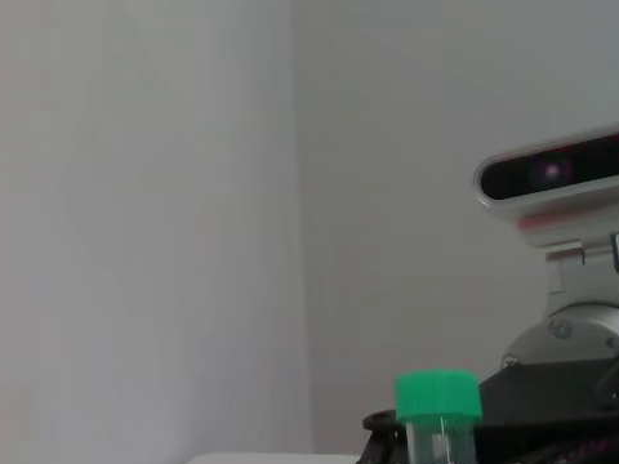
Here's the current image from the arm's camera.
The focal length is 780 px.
Quick one: the spot at 194,240 or the spot at 30,308, which is farther out from the camera?
the spot at 194,240
Report the depth value at the spot at 119,364. A rough figure will do.
75 cm
The spot at 320,440 — depth? A rough figure will do.
112 cm
Range to the spot at 243,300? A rough figure will do.
98 cm
